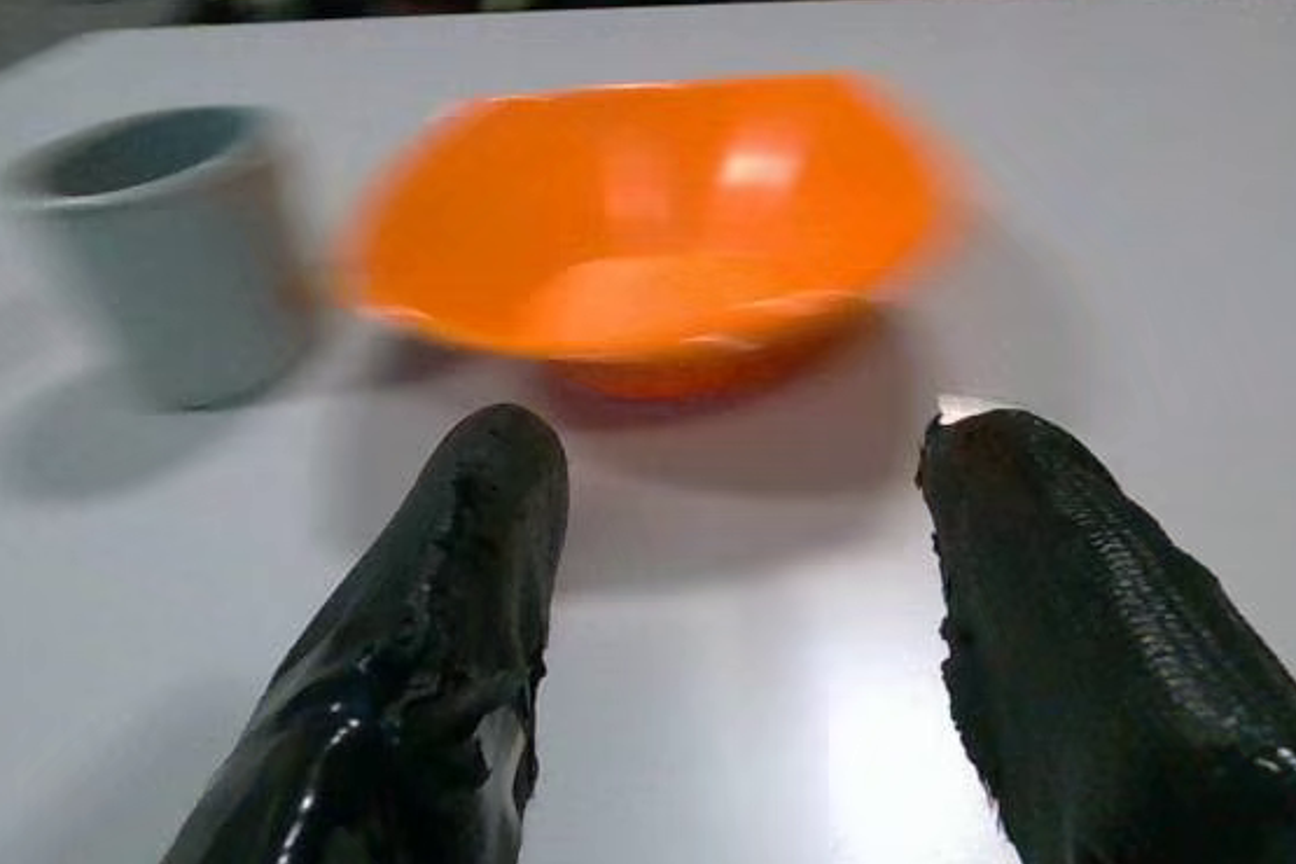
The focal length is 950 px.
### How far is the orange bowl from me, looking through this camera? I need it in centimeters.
That's 38.5 centimetres.

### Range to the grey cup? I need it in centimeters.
The camera is 29.5 centimetres from the grey cup.

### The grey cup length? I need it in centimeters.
10.3 centimetres, roughly.

